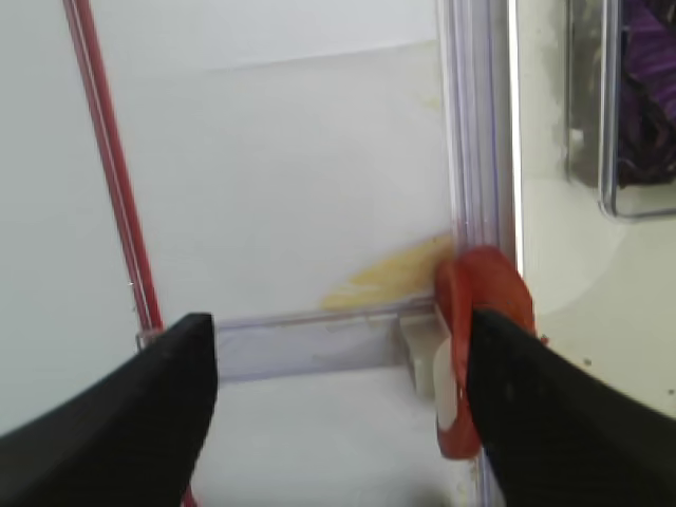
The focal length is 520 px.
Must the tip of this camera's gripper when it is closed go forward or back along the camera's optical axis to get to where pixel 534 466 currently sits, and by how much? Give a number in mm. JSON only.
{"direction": "back", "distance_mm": 37}

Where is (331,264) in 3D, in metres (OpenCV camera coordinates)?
(-0.004, 0.018, 0.261)

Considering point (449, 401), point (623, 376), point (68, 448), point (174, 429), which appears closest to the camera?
point (68, 448)

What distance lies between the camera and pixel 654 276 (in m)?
0.260

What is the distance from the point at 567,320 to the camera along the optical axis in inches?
10.52

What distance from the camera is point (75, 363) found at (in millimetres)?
277

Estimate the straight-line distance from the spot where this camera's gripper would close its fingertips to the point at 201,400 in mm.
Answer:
34

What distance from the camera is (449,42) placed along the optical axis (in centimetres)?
23.3

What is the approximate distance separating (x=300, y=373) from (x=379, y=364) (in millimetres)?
43

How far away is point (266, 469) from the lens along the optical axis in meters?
0.294

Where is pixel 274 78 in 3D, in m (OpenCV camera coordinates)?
(-0.030, -0.069, 0.237)

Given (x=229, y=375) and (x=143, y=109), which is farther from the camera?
(x=229, y=375)

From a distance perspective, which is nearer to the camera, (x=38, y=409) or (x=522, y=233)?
(x=522, y=233)

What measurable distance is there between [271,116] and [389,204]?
7.0cm

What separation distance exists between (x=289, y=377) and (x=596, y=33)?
215 millimetres

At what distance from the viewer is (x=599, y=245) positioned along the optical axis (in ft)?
0.841

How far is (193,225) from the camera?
256 mm

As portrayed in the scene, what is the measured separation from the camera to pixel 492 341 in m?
0.101

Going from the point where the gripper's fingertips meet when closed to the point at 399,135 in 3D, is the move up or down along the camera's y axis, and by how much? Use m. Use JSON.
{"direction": "up", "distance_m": 0.072}

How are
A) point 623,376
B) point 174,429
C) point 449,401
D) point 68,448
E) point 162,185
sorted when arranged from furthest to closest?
1. point 623,376
2. point 162,185
3. point 449,401
4. point 174,429
5. point 68,448

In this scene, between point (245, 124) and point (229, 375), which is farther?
point (229, 375)

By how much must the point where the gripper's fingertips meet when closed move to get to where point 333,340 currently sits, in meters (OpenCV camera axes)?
(-0.004, 0.031, 0.151)

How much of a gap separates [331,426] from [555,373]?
0.220 meters

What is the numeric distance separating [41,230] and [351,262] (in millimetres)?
153

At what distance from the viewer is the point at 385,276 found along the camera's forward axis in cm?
26.3

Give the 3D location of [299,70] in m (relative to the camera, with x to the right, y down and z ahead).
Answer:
(-0.018, -0.072, 0.236)

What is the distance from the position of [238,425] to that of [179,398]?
0.209 meters
